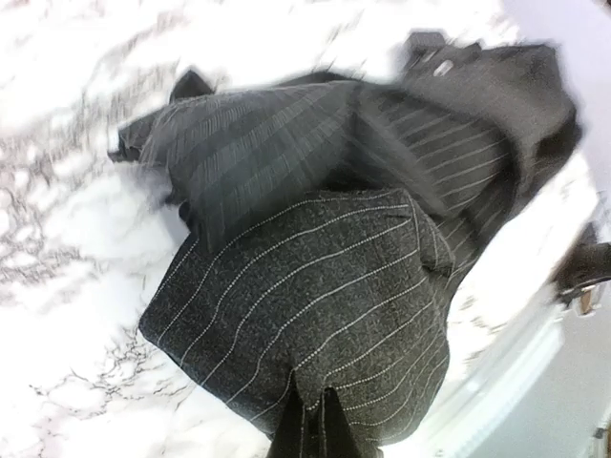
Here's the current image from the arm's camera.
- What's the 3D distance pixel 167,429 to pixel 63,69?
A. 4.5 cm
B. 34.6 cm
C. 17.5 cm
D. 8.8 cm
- B
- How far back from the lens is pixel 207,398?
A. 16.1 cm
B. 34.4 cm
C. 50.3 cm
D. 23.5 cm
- D
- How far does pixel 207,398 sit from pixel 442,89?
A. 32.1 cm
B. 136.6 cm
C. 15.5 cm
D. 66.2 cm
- A
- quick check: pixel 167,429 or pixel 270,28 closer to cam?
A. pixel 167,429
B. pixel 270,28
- A
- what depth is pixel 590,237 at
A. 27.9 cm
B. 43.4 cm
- B
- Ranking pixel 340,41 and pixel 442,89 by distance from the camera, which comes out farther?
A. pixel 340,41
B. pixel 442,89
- A
